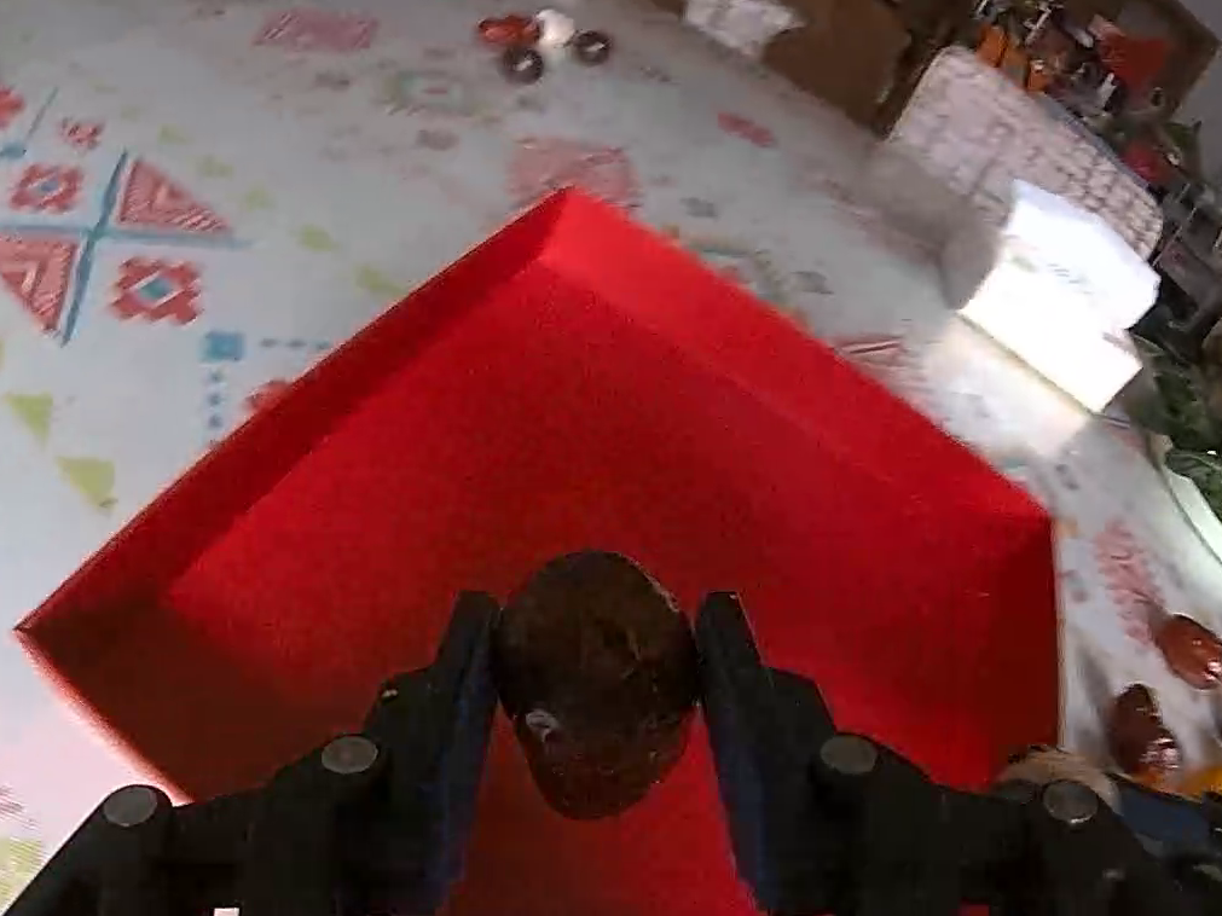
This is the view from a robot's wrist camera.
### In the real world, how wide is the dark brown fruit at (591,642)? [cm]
3.1 cm

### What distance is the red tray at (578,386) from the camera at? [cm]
24.5 cm

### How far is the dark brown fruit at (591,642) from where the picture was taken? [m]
0.110 m

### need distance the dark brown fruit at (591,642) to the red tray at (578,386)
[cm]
14.3 cm

